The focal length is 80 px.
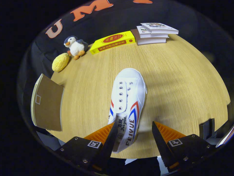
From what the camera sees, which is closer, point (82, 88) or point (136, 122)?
point (136, 122)

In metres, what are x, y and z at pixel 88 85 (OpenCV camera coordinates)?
(-0.115, -0.013, 0.305)

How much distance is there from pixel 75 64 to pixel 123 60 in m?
0.336

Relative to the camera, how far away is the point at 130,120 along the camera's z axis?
0.469 feet

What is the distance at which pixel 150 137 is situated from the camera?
14.7 centimetres

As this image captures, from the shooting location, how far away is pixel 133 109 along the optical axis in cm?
15.1

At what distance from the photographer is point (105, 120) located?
212mm

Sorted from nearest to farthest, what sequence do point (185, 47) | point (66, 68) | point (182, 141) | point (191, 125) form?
point (182, 141), point (191, 125), point (185, 47), point (66, 68)

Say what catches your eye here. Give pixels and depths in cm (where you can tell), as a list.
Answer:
- white canvas shoe [128, 98]: 16.8 cm
- yellow book [112, 42]: 36.1 cm
- penguin plush [76, 46]: 42.1 cm
- wooden table [181, 85]: 17.5 cm
- brown flat-sided box [47, 105]
- dark bracket [207, 128]

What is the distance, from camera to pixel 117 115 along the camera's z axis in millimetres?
156

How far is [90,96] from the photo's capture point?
273 millimetres

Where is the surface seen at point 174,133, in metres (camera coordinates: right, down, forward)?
(0.075, 0.074, 0.072)

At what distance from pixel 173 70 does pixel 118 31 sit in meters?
0.591

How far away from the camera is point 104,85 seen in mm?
277

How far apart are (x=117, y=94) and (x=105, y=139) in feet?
0.368

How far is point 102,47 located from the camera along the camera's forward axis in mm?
387

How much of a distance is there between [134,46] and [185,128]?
0.418m

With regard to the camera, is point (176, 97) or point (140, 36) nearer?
point (176, 97)
